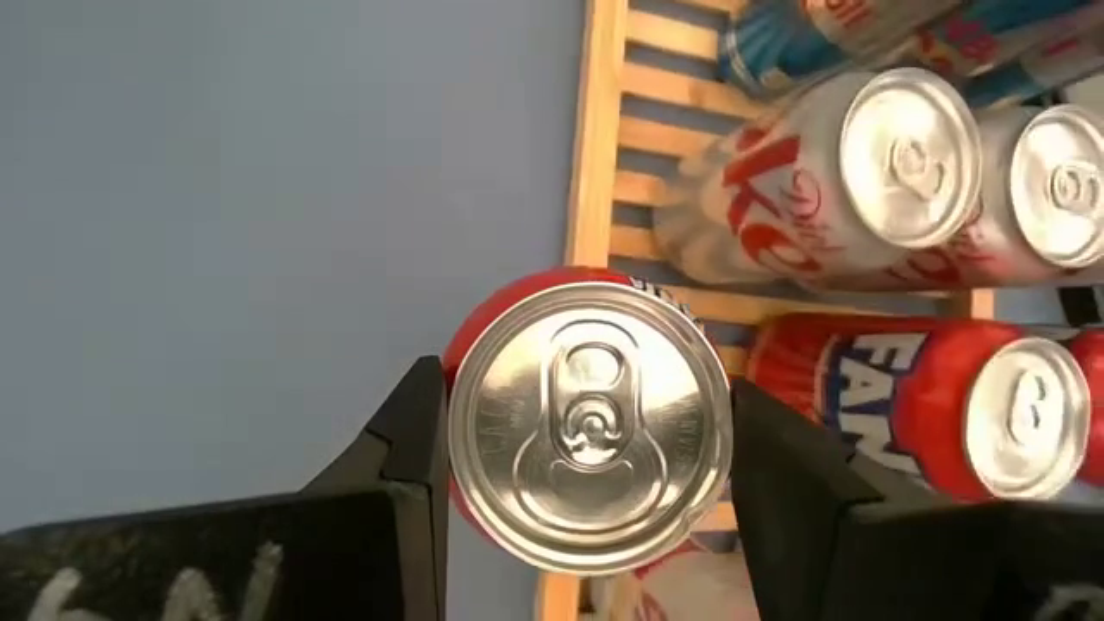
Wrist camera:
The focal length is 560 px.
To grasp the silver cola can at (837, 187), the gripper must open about 0.061 m.
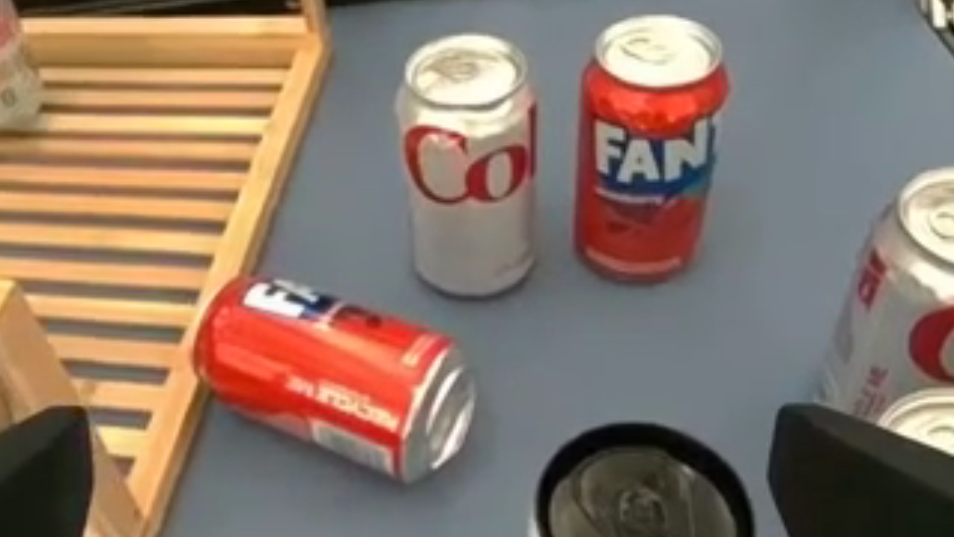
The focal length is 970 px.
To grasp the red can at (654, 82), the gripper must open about 0.061 m.
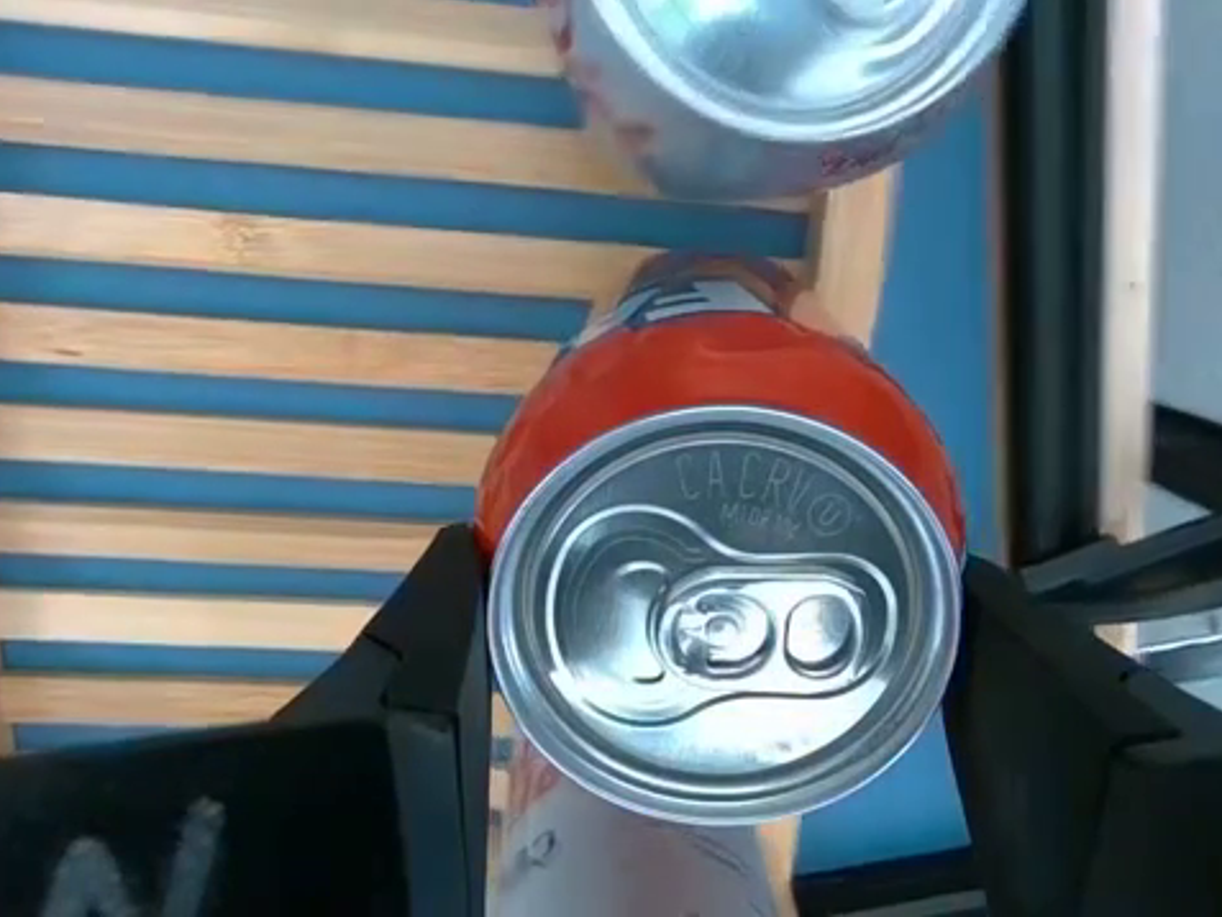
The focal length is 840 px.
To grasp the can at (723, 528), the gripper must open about 0.061 m.
